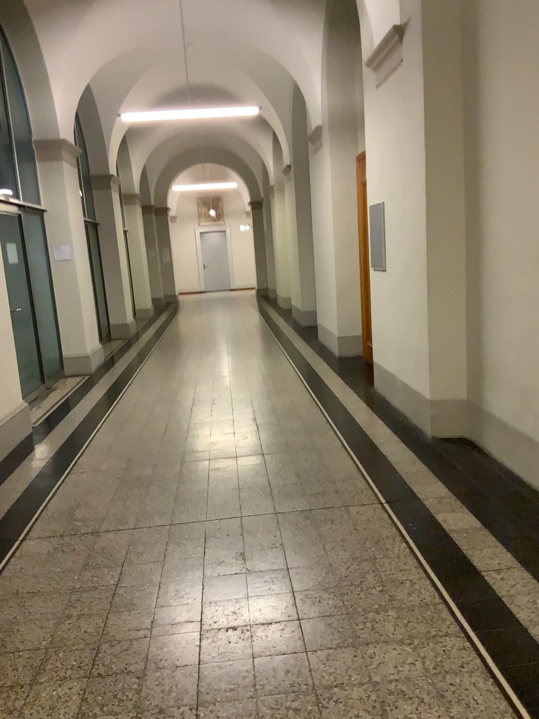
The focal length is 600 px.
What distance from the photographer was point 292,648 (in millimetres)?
2246

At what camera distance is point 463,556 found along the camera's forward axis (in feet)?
9.15

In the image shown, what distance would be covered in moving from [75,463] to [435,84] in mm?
3697

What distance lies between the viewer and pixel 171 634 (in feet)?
7.79

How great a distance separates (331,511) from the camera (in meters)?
3.38

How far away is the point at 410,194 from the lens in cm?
456

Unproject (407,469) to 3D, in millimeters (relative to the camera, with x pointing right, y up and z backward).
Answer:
(908, -769, -3914)

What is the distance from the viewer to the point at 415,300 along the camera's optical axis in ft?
15.3

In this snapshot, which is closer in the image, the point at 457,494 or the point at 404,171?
the point at 457,494

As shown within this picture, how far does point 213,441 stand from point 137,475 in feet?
2.60

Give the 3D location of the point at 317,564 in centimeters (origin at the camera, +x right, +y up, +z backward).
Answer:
(23, -100, -282)

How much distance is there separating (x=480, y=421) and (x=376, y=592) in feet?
6.52

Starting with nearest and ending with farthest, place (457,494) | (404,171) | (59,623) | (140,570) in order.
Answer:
(59,623) → (140,570) → (457,494) → (404,171)

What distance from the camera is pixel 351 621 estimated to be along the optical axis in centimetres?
238

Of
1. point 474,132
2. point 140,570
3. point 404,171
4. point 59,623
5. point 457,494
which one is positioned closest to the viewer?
point 59,623

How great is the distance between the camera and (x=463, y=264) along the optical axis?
4.25 metres

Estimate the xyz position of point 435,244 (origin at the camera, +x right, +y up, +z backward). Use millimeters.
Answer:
(1187, 763, -4254)

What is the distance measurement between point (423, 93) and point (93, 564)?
3.62 metres

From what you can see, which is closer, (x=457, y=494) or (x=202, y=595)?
(x=202, y=595)

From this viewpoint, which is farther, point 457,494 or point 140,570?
point 457,494

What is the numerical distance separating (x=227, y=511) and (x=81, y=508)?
906mm

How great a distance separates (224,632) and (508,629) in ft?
3.57

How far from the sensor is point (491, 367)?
3.97 meters
